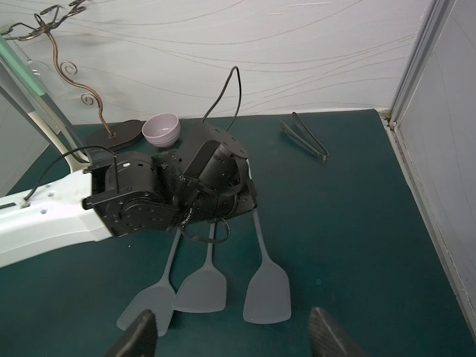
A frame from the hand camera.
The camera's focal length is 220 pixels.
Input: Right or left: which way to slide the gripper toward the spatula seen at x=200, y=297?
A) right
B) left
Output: B
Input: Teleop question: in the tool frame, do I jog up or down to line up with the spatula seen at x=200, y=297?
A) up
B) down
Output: B
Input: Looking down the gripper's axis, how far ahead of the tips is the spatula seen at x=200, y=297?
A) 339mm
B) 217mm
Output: B
